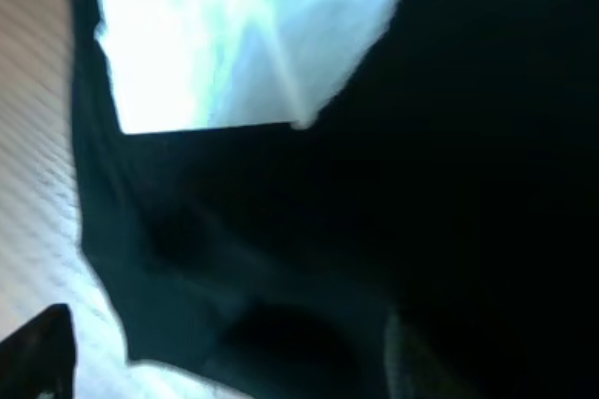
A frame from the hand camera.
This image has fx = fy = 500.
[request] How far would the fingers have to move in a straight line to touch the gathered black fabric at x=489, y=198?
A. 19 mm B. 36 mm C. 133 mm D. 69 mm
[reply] D. 69 mm
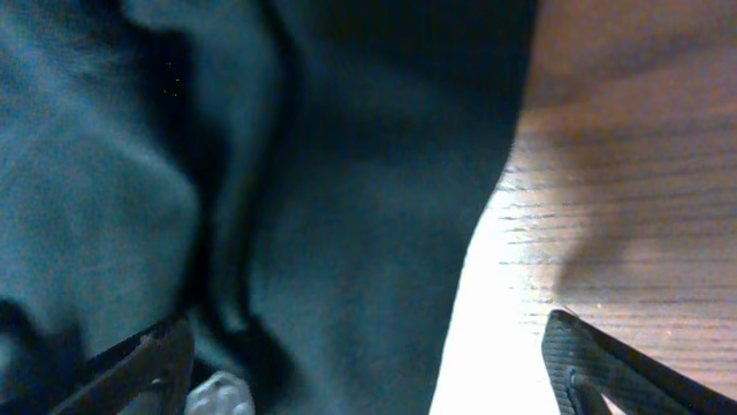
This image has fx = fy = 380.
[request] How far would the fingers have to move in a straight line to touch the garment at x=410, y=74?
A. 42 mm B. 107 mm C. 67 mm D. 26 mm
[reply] C. 67 mm
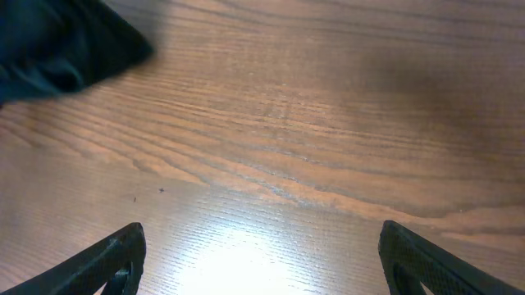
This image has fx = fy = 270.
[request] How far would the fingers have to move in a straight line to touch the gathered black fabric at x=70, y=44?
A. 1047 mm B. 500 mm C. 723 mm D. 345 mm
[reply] D. 345 mm
